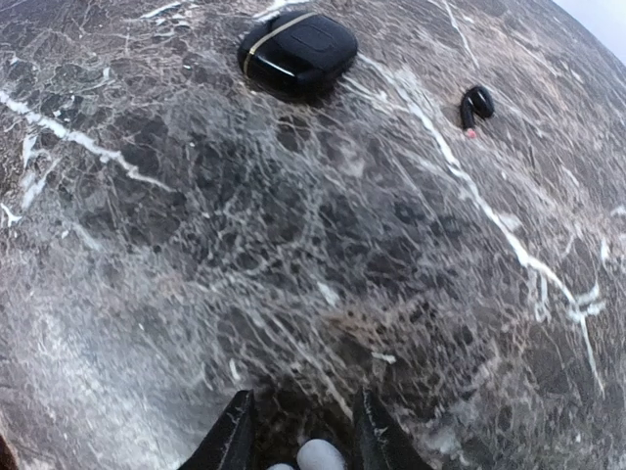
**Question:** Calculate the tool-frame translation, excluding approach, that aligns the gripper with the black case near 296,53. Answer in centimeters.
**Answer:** 0.4 cm to the left and 10.1 cm up

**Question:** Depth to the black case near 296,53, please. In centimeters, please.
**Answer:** 12.5 cm

